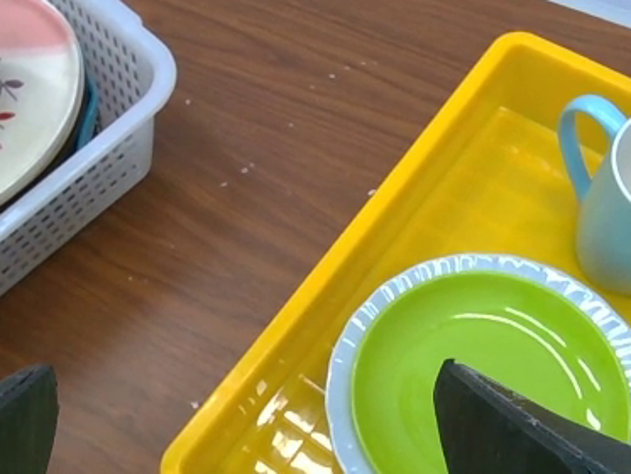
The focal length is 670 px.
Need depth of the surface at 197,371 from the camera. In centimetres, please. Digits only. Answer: 42.8
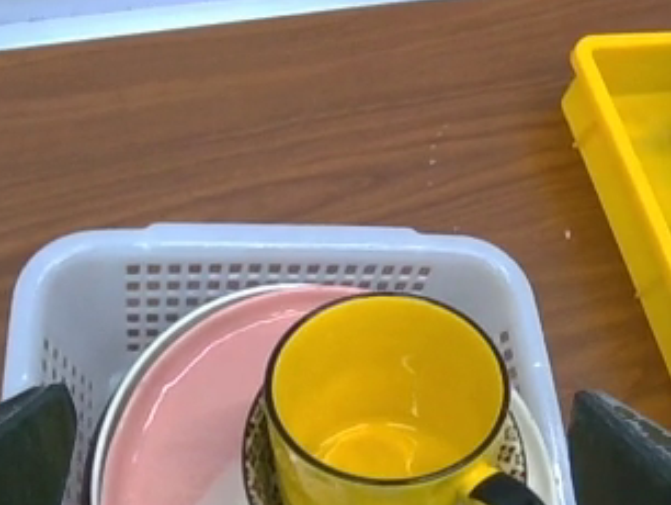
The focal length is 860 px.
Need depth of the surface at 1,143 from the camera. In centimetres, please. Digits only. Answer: 55.3
